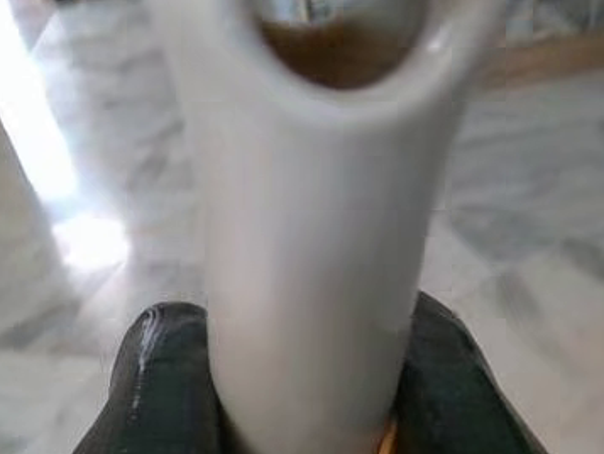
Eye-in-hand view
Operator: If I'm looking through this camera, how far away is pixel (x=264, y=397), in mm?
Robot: 67 mm
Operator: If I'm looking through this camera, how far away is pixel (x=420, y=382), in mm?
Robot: 79 mm
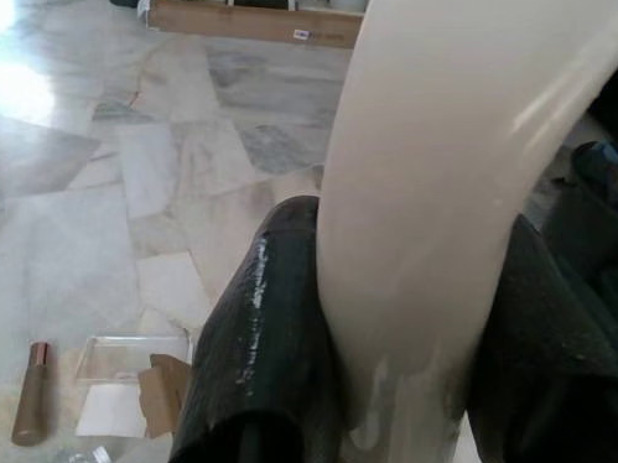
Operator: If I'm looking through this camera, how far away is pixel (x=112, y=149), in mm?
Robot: 1211 mm
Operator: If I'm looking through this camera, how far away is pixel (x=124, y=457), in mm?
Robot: 707 mm
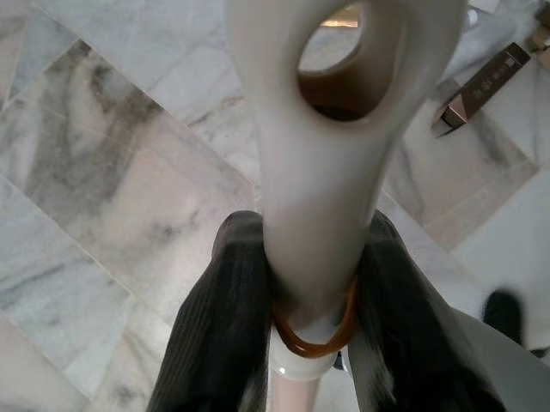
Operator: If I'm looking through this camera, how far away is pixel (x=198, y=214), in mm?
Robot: 701 mm
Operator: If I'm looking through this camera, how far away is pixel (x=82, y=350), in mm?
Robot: 726 mm
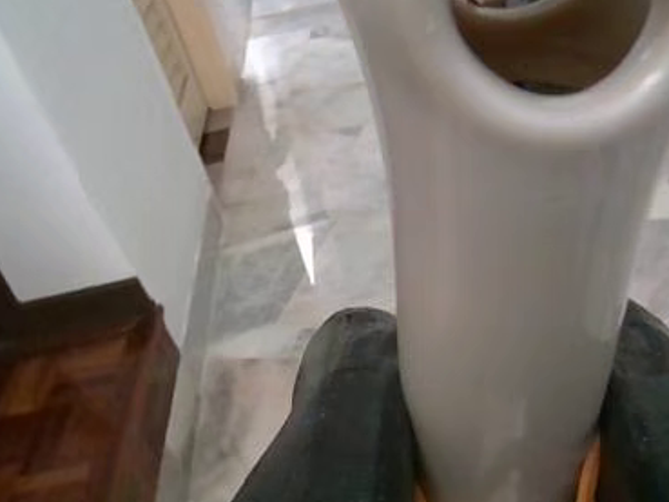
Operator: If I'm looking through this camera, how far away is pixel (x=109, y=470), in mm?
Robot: 968 mm
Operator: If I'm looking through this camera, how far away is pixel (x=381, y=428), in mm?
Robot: 70 mm
